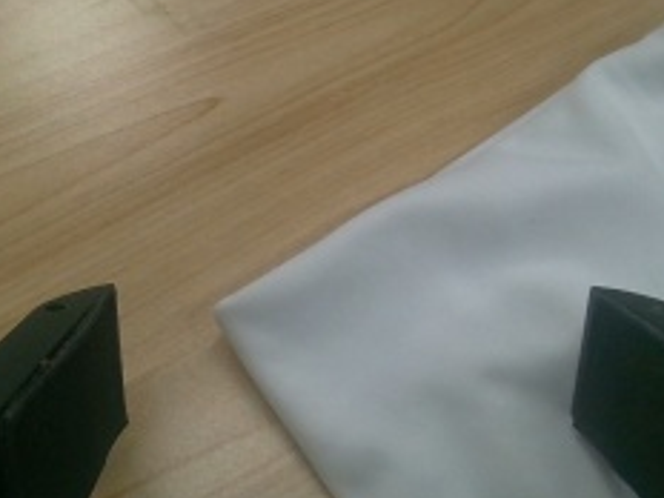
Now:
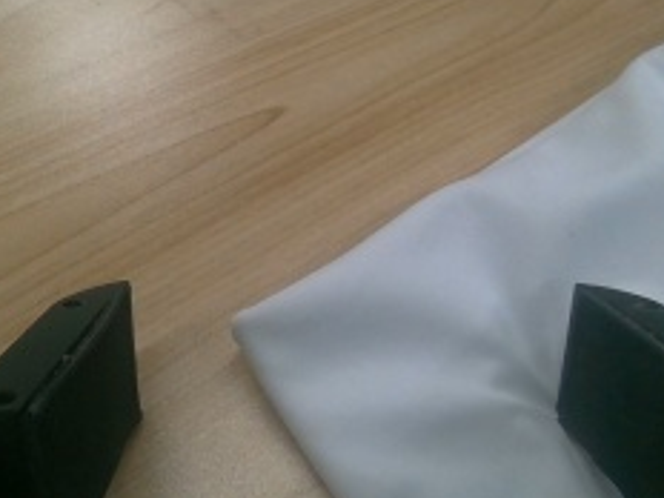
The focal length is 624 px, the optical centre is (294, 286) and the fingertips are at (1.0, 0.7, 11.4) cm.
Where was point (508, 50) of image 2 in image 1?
[434, 47]
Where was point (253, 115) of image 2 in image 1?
[191, 105]
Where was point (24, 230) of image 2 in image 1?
out of view
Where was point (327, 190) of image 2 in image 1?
[257, 175]
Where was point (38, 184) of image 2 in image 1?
out of view
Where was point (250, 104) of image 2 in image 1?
[189, 94]
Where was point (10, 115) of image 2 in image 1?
out of view
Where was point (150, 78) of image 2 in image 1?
[96, 68]
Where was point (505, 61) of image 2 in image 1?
[431, 58]
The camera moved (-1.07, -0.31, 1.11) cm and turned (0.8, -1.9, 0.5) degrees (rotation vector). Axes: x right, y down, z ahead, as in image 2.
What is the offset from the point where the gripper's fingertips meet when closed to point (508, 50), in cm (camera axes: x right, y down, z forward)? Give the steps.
Match in image 1: (434, 47)
Lens distortion: small
Without the rotation = (434, 47) rotated by (-0.8, 1.9, -0.5) degrees = (453, 54)
Shift in x = 453 − 508 = -55 px
Pixels from centre = 453 − 294 = 159 px
Depth = (focal length × move right − pixels from centre × move ahead) / shift = (624 × (-1.07) − 159 × 1.11) / (-55) = (-667.68 − 176.49) / (-55) = -844.17 / (-55) = 15.3 cm
Right of the camera = (x − centre x) × depth / focal length = (508 − 294) × 15.3 / 624 = 5.2 cm
Down from the camera = (y − centre y) × depth / focal length = (50 − 286) × 15.3 / 624 = -5.8 cm
From the fingertips = (right, down, depth) − fingertips = (5.2, -5.8, 15.3) − (1.0, 0.7, 11.4) = (4.2, -6.5, 3.9) cm
Between the fingers? no
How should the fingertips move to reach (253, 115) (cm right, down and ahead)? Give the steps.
Match in image 1: (191, 105)
Lens distortion: small
Without the rotation = (191, 105) rotated by (-0.8, 1.9, -0.5) degrees = (211, 116)
Shift in x = 211 − 253 = -42 px
Pixels from centre = 211 − 294 = -83 px
Depth = (focal length × move right − pixels from centre × move ahead) / shift = (624 × (-1.07) − (-83) × 1.11) / (-42) = (-667.68 − (-92.13)) / (-42) = -575.55 / (-42) = 13.7 cm
Right of the camera = (x − centre x) × depth / focal length = (253 − 294) × 13.7 / 624 = -0.9 cm
Down from the camera = (y − centre y) × depth / focal length = (115 − 286) × 13.7 / 624 = -3.8 cm
From the fingertips = (right, down, depth) − fingertips = (-0.9, -3.8, 13.7) − (1.0, 0.7, 11.4) = (-1.9, -4.5, 2.3) cm
Between the fingers? no
